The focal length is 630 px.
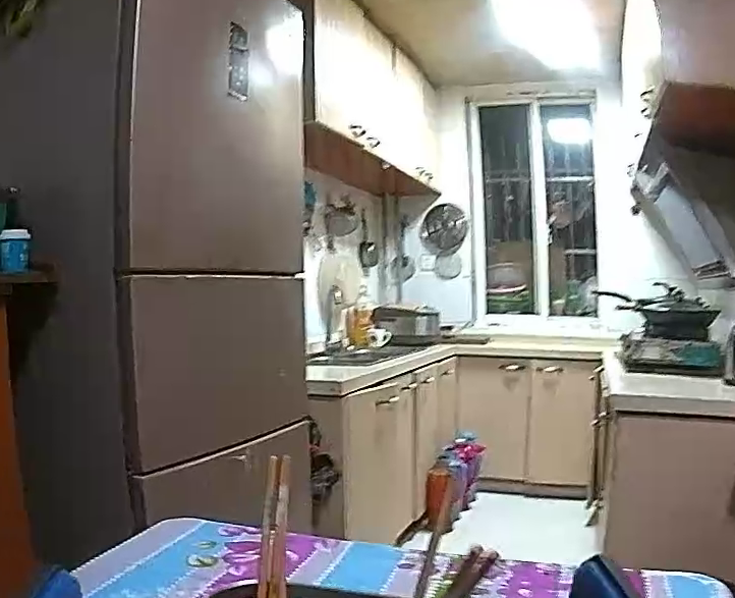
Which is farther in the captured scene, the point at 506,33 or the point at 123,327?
the point at 506,33

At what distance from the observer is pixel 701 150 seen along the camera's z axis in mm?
2049

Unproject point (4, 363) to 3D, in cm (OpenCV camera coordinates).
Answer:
(-66.1, 9.7, 100.2)

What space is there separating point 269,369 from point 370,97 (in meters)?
1.647

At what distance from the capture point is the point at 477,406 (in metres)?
3.196

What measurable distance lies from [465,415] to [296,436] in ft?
6.363

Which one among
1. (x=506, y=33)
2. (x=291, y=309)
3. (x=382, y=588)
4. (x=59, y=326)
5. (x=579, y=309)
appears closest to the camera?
(x=382, y=588)

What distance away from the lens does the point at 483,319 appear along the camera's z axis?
3721 mm

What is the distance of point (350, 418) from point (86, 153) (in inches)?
46.71

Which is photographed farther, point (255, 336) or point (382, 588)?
point (255, 336)

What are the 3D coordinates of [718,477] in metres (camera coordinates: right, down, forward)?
(0.974, 0.447, 1.474)

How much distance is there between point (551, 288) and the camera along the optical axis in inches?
143.00

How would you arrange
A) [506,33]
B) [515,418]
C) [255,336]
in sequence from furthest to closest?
1. [515,418]
2. [506,33]
3. [255,336]

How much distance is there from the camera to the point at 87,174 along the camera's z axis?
1044 millimetres

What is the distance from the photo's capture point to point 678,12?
151.0 centimetres

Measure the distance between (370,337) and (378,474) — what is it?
44.60 inches

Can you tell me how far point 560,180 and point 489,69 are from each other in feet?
2.567

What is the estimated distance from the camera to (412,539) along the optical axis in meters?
2.546

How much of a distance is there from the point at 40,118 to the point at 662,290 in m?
2.567

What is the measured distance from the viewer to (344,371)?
6.953 ft

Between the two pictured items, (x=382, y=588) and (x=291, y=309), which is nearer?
(x=382, y=588)

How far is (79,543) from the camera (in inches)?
41.85

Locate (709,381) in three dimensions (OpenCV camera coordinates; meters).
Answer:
(1.141, 0.231, 1.851)
